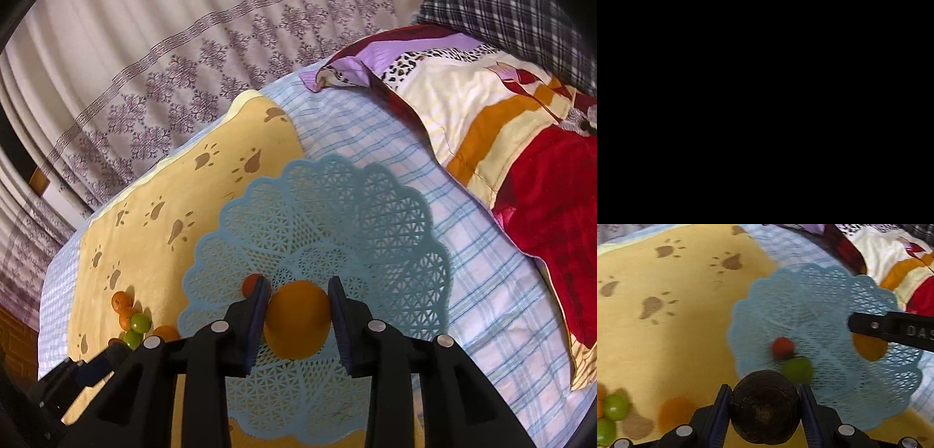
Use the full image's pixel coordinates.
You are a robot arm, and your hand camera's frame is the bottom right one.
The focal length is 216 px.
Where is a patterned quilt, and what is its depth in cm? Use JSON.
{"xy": [889, 244], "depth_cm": 36.0}
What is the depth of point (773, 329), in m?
0.263
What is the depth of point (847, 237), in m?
0.346
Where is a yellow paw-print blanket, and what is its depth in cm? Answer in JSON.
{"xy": [634, 321], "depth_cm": 25.6}
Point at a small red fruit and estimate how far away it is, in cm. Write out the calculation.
Position in the image: (782, 347)
Opposite edges: (772, 350), (795, 346)
Size in pixels = sqrt((795 - 772)**2 + (350 - 346)**2) = 23 px
Real size ~ 2.6 cm
Distance from the camera = focal length * real size / size in pixels = 216 * 2.6 / 23 = 24.4 cm
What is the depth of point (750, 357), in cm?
21.7
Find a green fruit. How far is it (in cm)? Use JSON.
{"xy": [797, 370], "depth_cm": 21.2}
